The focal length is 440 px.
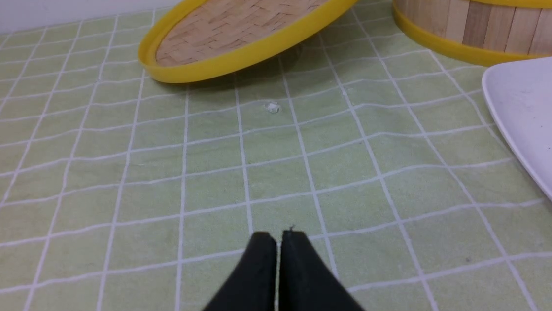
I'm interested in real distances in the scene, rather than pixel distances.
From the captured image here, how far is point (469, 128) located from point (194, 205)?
21.7 cm

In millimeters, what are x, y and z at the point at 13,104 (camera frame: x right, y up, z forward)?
(-266, 52, 448)

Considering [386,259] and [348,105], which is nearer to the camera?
[386,259]

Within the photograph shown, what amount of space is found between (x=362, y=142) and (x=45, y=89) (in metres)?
0.335

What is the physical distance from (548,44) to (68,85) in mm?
452

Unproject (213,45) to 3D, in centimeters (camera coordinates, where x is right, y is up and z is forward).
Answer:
(-6.6, 11.6, 46.7)

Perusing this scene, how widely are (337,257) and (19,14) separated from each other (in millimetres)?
531

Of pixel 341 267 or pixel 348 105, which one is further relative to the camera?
pixel 348 105

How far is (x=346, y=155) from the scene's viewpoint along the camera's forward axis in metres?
0.337

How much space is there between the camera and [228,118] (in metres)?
0.391

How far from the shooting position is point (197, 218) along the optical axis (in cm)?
31.0

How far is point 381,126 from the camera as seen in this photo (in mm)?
355

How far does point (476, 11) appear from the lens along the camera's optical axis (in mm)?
381

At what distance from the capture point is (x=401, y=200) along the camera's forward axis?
299mm

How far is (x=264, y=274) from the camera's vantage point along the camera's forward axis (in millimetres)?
91

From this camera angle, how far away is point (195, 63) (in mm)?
372

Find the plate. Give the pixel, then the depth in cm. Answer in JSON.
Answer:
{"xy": [537, 119], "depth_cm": 33.6}

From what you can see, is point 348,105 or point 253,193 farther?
point 348,105
